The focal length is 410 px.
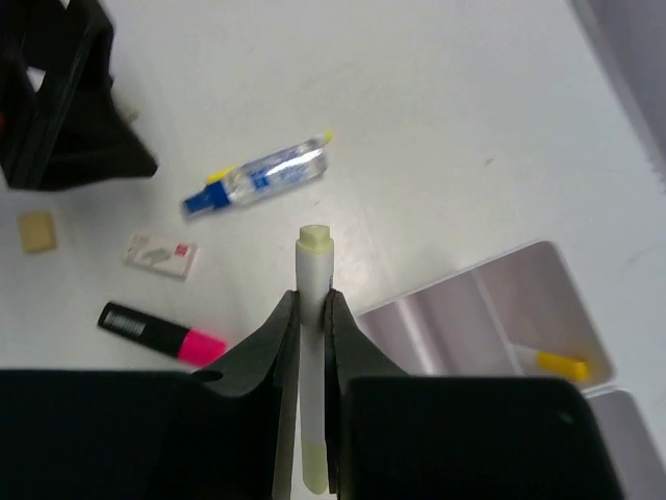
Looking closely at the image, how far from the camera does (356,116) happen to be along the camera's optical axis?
1.306 ft

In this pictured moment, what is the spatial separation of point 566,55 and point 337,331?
18.84 inches

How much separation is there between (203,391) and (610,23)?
0.582m

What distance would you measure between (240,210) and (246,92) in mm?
118

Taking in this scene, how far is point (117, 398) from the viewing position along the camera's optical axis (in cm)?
3.3

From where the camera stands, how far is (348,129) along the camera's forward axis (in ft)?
1.295

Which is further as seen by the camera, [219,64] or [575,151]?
[575,151]

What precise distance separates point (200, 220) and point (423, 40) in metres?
0.292

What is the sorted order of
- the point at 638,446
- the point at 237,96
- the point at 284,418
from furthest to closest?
the point at 237,96 > the point at 638,446 > the point at 284,418

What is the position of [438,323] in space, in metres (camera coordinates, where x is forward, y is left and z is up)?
(0.359, -0.093, -0.059)

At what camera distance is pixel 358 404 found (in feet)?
0.108

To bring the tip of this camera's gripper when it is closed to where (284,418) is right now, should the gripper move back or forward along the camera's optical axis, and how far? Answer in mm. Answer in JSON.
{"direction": "back", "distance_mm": 69}

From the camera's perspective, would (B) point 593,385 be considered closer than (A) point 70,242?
Yes

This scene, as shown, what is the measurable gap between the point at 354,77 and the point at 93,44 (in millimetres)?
278

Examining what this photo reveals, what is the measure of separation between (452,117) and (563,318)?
0.762 ft

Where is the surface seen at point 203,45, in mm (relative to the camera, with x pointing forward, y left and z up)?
(394, 127, 205)

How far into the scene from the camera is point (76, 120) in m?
0.205

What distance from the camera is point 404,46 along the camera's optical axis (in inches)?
16.41

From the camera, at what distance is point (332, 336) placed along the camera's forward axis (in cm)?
10.1

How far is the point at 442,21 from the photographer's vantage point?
0.427 metres

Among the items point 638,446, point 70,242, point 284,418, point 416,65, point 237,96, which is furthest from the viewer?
point 416,65

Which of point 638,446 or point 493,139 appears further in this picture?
point 493,139

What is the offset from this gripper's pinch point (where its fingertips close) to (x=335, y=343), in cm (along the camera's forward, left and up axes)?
(-5.3, -0.7, -0.4)

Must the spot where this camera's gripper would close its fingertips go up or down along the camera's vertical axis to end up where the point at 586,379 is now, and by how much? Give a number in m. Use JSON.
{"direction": "down", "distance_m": 0.061}

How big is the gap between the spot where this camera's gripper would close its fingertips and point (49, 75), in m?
0.157

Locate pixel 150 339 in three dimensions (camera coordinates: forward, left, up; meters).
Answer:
(0.331, 0.149, -0.068)

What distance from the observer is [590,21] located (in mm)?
453
